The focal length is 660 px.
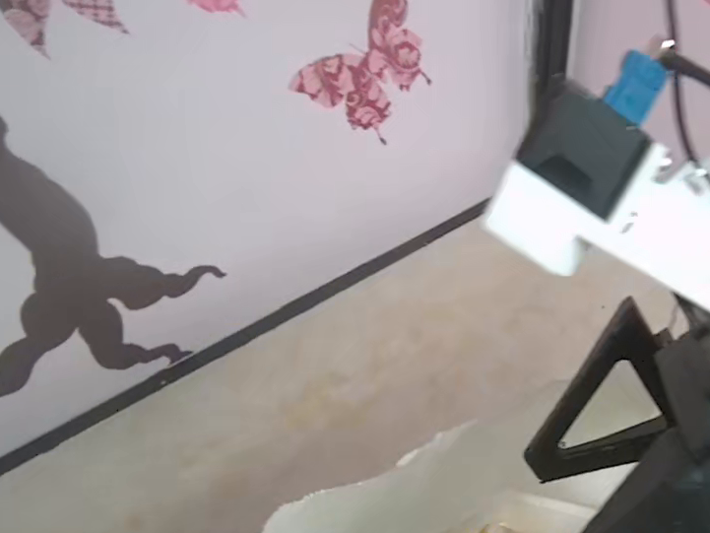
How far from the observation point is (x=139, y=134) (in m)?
0.70

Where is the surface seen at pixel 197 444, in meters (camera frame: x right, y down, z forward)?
(-0.135, 0.156, 0.682)

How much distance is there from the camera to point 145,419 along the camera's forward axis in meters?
0.72

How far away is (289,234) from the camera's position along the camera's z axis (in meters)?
0.83

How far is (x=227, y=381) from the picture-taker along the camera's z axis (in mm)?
740

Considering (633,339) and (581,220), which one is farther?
(633,339)

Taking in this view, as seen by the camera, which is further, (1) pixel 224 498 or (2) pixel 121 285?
(2) pixel 121 285

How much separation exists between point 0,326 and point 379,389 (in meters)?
0.31

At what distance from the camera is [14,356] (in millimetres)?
711

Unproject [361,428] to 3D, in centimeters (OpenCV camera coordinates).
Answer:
(0.8, 14.7, 67.2)

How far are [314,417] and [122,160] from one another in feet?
0.87

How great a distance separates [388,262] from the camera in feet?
2.91

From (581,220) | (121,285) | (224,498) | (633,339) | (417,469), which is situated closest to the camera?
(581,220)

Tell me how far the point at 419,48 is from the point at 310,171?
0.622 feet

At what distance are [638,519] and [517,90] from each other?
0.88 meters

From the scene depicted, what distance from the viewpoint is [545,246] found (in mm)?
183

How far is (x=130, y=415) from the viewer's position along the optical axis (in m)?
0.72

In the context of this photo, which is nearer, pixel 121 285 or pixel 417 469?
pixel 417 469

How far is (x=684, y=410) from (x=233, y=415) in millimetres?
592

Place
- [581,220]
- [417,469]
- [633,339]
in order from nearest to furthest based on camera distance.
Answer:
[581,220], [633,339], [417,469]

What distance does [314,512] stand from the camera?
306 millimetres

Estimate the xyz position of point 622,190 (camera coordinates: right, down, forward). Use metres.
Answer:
(0.072, -0.021, 0.175)

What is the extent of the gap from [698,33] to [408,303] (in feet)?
1.50
